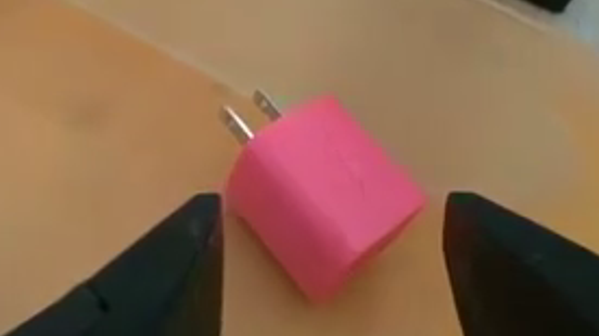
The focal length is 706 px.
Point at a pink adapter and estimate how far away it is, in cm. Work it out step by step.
Pixel: (322, 193)
Endpoints: (257, 129), (374, 254)
Size in the image = sqrt((374 - 257)^2 + (254 - 129)^2) = 171 px
True size: about 4.1 cm
Distance = focal length * true size / size in the image = 706 * 4.1 / 171 = 16.9 cm
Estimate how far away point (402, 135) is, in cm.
21.5
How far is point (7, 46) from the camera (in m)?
0.21
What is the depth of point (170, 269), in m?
0.08
